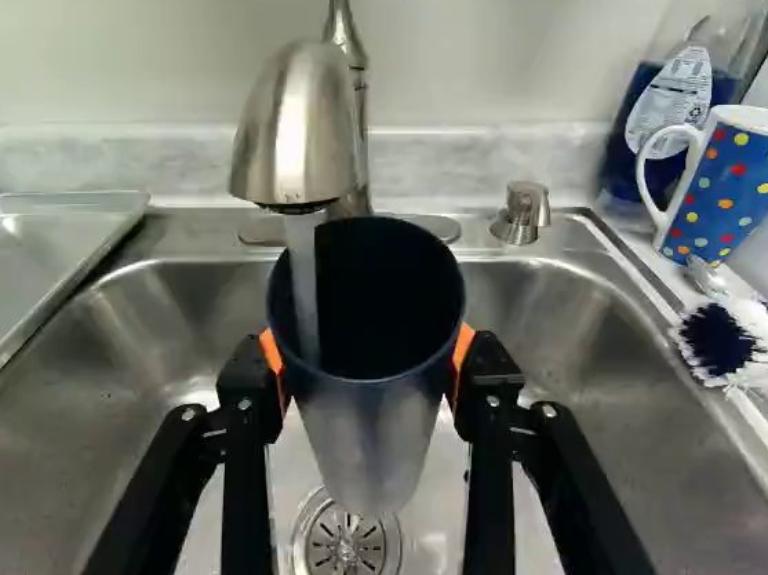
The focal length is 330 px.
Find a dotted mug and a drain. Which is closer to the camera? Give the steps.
Dotted mug: pixel (736, 174), depth ~ 27.5 cm
Drain: pixel (335, 543), depth ~ 34.4 cm
Comparison: 27.5 < 34.4
Closer to the camera: dotted mug
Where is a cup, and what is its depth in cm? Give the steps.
Location: (388, 277)
Edge pixels: (366, 217), (366, 515)
Size in the image = 515 - 217 = 298 px
True size ~ 15.7 cm
Depth = focal length * true size / size in the image = 330 * 15.7 / 298 = 17.4 cm
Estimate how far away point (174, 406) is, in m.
0.419
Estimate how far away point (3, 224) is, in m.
0.414
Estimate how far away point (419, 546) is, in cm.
33.9
